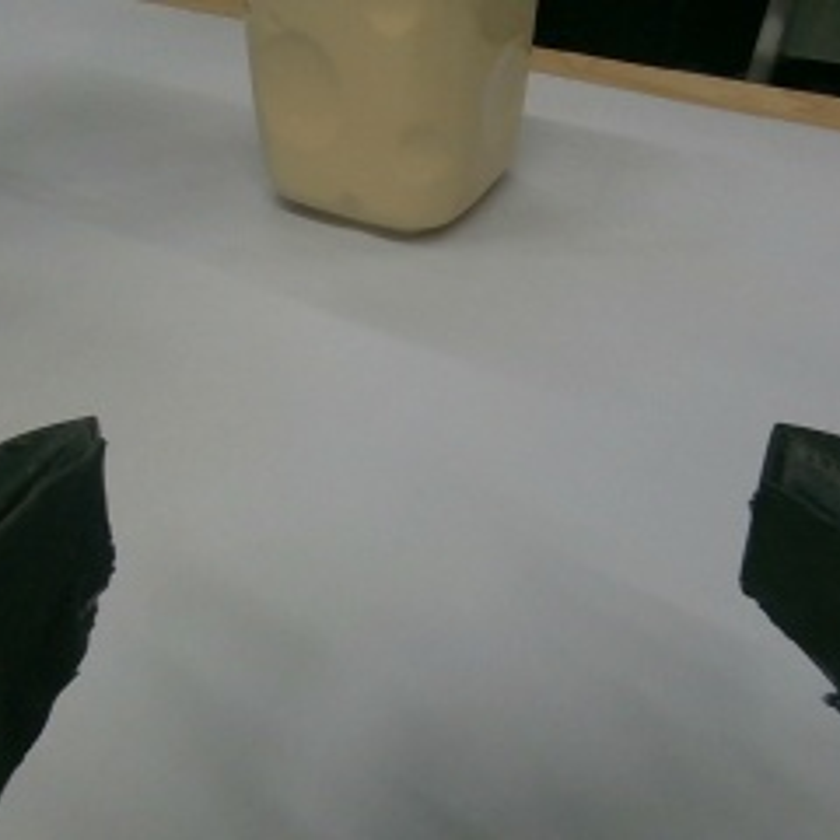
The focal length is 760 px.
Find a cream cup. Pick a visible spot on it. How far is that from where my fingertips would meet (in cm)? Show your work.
Where the fingertips would meet: pixel (408, 463), depth ≈ 11.2 cm
Cream cup: pixel (390, 106), depth ≈ 23.9 cm
Forward = object depth − fingertip depth = 23.9 − 11.2 = 12.7 cm
Right of the fingertips ≈ 0.4 cm
Down from the fingertips ≈ -10.5 cm
Total distance = √(forward² + right² + down²) = √(12.7² + 0.4² + (-10.5)²) = 16.5 cm
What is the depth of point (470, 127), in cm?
25.3
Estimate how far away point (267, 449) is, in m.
0.20
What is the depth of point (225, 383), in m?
0.22
